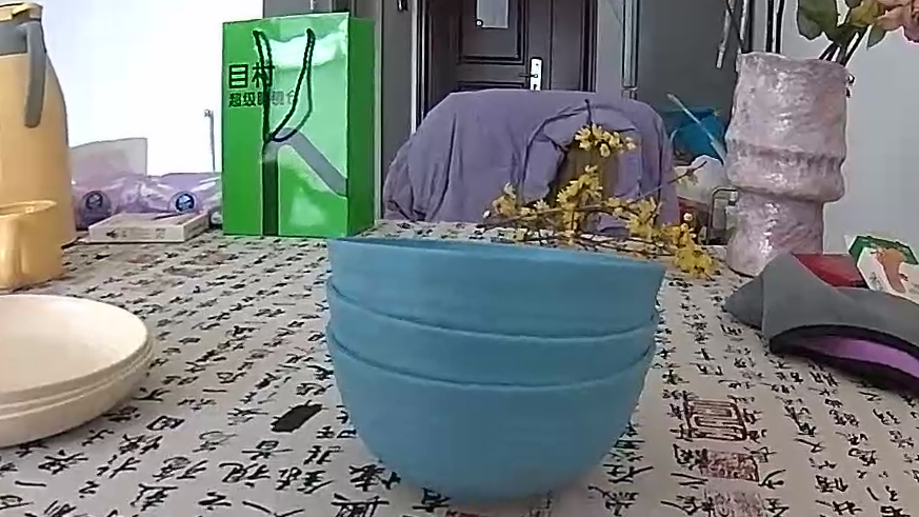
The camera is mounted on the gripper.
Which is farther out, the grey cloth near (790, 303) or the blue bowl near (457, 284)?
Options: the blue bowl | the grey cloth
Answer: the grey cloth
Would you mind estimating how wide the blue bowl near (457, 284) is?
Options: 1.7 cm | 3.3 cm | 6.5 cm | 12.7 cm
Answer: 3.3 cm
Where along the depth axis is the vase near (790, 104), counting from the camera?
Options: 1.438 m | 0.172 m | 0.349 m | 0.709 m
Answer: 0.709 m
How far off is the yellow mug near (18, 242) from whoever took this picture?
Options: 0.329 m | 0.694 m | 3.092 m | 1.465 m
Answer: 0.694 m
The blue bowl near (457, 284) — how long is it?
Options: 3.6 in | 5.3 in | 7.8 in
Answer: 5.3 in
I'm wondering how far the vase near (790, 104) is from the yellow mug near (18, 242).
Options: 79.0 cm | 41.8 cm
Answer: 79.0 cm
